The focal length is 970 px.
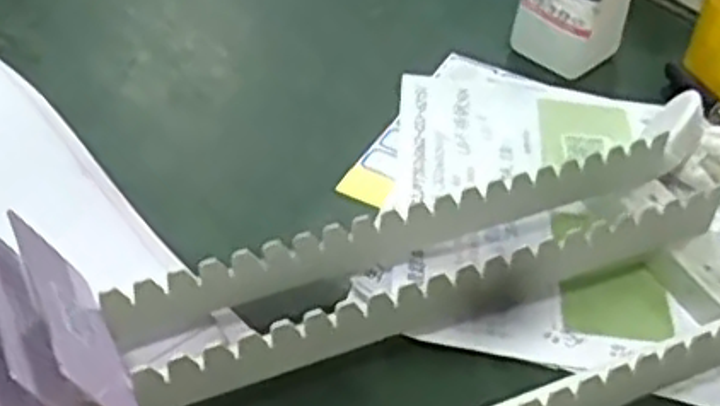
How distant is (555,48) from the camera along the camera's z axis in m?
0.585

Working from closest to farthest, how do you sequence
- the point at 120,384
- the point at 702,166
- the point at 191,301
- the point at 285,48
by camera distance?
the point at 120,384 → the point at 191,301 → the point at 702,166 → the point at 285,48

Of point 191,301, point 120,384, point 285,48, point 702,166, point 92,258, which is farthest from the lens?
point 285,48

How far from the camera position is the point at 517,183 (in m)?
0.451

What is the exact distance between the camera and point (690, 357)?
1.261 ft

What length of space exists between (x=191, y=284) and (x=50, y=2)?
29.6 centimetres

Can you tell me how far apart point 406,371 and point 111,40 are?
0.978 ft

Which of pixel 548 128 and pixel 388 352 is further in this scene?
pixel 548 128

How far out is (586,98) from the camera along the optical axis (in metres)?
0.567

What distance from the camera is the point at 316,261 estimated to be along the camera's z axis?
417mm

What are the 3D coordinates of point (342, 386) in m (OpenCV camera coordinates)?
(-0.008, 0.078, 0.407)

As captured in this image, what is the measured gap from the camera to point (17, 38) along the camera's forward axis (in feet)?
1.903

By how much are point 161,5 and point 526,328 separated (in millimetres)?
330

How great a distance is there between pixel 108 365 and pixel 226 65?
0.863 feet

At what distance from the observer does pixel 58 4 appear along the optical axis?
611 mm

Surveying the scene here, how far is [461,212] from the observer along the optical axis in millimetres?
444

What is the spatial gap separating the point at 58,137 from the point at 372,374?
0.653ft

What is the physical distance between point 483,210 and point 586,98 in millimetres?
153

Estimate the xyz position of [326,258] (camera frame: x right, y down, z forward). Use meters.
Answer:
(-0.014, 0.024, 0.419)

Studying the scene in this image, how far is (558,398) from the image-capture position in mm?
359

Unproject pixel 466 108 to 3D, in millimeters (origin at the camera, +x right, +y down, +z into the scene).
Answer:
(61, -54, 555)

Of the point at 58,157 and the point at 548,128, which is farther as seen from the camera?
the point at 548,128

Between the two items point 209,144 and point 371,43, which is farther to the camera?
point 371,43
